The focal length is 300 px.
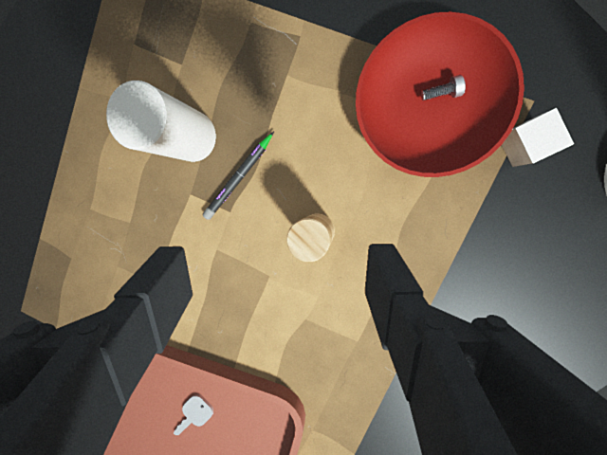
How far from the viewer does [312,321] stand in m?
0.28

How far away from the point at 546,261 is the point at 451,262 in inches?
2.84

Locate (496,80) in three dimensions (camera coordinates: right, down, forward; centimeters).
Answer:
(14.3, -10.9, 22.1)

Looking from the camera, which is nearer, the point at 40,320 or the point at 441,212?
the point at 441,212

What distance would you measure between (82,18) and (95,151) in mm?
124

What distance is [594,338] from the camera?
24.2cm

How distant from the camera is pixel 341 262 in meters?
0.27

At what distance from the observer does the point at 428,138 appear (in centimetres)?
24.2

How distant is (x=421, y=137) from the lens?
0.796ft

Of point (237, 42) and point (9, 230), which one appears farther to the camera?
point (9, 230)

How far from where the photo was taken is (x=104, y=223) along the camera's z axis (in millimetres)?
303

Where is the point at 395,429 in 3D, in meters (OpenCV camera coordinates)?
(0.085, 0.188, 0.277)

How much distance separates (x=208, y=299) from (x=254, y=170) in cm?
13.4

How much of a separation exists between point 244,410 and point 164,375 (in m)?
0.09

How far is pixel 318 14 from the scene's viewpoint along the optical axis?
0.819 ft

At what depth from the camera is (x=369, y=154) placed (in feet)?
0.83
